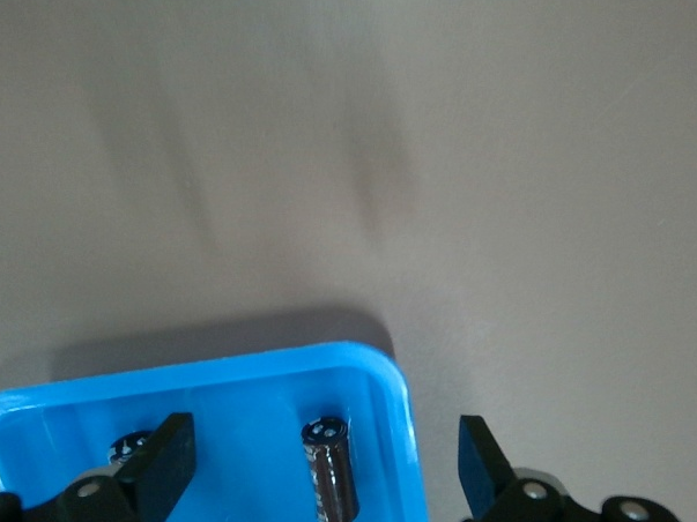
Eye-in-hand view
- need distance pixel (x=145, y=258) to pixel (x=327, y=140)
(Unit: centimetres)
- Just about 12.9 cm.
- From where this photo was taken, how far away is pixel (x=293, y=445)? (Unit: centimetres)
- It's roughly 29.4 cm from the lens.
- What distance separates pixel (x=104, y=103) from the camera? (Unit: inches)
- The depth is 9.8 in.
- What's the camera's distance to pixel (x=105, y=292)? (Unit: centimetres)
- About 27.4 cm from the camera.
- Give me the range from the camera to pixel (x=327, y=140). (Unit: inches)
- Looks like 9.8 in.
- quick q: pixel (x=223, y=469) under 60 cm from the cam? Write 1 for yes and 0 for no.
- 1
